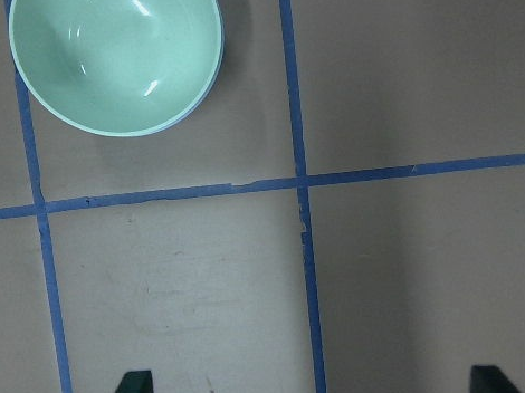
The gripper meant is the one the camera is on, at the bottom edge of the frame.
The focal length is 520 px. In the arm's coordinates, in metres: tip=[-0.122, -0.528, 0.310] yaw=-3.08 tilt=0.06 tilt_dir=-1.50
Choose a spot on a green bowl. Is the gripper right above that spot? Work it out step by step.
Green bowl: pixel (116, 21)
Where the gripper would land: (284, 236)
Error right in the picture ≈ -0.141 m
Error up in the picture ≈ 0.192 m
Picture right, in the arm's axes = (cos(yaw), sin(yaw)) = (cos(-3.08), sin(-3.08)) = (-0.998, -0.062)
Picture up, in the arm's axes = (-sin(yaw), cos(yaw)) = (0.062, -0.998)
Move = error right · picture right + error up · picture up = -0.141 · (-0.998, -0.062) + 0.192 · (0.062, -0.998) = (0.153, -0.183) m
New position = tip + move = (-0.122, -0.528) + (0.153, -0.183) = (0.031, -0.711) m
Distance to move = √(0.153² + (-0.183)²) = 0.239 m
Lined up (within 0.02 m)? 0.239 ≥ 0.02, so no
